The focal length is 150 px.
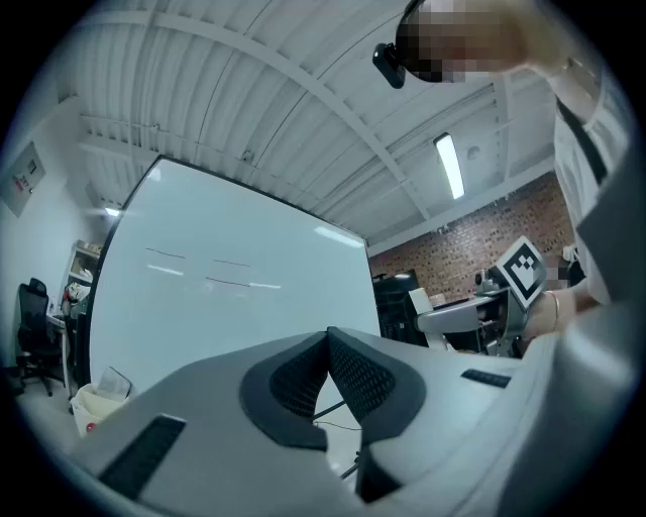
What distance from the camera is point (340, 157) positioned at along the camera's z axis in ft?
4.181

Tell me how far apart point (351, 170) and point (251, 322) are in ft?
5.179

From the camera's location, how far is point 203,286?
0.940 feet

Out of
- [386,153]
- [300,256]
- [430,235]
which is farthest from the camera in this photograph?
[430,235]

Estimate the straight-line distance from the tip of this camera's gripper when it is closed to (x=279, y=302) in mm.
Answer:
324

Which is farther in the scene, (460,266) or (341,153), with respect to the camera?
(460,266)

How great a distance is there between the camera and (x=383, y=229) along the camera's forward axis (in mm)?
2345

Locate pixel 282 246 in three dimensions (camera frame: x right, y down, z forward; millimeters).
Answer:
(-130, -37, 470)

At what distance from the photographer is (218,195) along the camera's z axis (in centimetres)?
37.2

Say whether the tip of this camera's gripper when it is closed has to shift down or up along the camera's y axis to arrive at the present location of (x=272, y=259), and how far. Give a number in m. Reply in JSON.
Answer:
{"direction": "up", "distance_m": 0.052}

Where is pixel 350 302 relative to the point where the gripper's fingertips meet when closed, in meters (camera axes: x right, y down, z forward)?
(0.104, 0.125, 0.490)

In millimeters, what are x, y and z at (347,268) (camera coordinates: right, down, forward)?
(108, 42, 665)

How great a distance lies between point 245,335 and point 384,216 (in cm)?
219.2

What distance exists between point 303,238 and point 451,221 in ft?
7.728

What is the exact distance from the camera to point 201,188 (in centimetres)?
34.1

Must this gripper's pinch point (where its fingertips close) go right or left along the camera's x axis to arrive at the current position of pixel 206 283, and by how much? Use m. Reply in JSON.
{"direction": "left", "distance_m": 0.272}

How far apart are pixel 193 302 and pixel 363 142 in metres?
1.576

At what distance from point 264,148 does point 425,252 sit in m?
2.369

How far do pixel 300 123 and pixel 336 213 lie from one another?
1171mm

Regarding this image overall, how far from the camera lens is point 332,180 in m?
1.511

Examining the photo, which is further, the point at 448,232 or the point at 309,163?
the point at 448,232

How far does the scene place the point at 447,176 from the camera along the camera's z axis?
45.01 inches

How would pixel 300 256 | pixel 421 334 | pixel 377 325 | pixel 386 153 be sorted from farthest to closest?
1. pixel 386 153
2. pixel 377 325
3. pixel 300 256
4. pixel 421 334

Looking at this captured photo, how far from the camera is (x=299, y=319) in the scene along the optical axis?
420 mm

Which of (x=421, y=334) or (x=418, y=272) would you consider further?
(x=418, y=272)

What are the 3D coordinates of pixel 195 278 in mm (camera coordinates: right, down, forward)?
(-284, 44, 279)

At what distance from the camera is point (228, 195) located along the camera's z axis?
0.395 m
